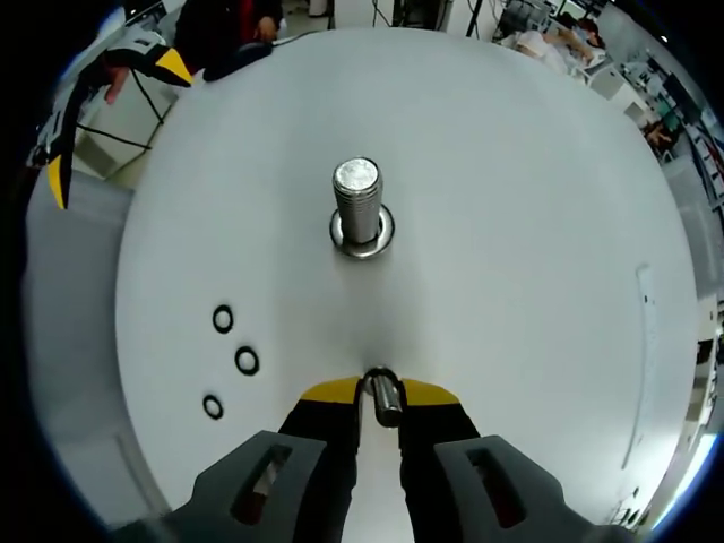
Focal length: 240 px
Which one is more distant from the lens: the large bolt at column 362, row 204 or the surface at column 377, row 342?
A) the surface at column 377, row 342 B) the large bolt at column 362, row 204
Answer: A
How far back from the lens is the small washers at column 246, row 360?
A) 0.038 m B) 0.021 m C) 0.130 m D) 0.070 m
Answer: C
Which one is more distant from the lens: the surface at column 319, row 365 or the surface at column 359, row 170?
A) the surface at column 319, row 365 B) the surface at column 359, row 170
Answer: A
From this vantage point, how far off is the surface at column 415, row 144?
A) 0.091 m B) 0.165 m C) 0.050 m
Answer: B
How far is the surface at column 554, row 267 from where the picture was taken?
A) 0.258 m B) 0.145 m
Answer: B
